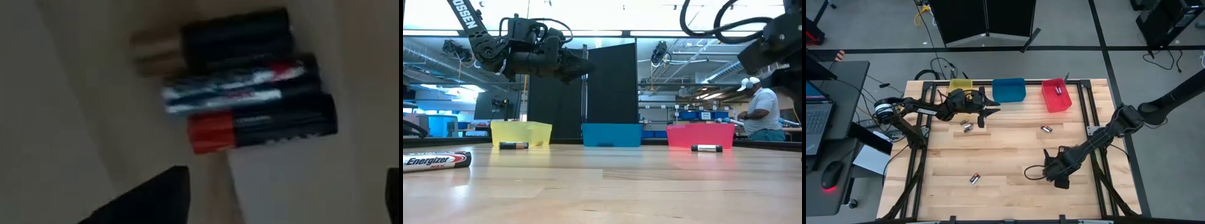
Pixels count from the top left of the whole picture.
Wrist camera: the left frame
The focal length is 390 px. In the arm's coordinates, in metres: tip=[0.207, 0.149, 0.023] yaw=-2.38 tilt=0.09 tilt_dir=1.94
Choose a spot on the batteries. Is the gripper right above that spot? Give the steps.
Batteries: at (244, 96)
Going straight down, the gripper lands at: (286, 134)
Offset right in the picture ≈ -0.013 m
Offset up in the picture ≈ 0.021 m
Picture right, in the arm's axes = (cos(yaw), sin(yaw)) = (cos(-2.38), sin(-2.38)) = (-0.724, -0.690)
Picture up, in the arm's axes = (-sin(yaw), cos(yaw)) = (0.690, -0.724)
Move = offset right × picture right + offset up × picture up = -0.013 × (-0.724, -0.690) + 0.021 × (0.690, -0.724) = (0.024, -0.006) m
New position = tip + move = (0.207, 0.149) + (0.024, -0.006) = (0.231, 0.143) m
Distance to move = √(0.024² + (-0.006)²) = 0.025 m
Lined up (within 0.02 m)? 0.025 ≥ 0.02, so no
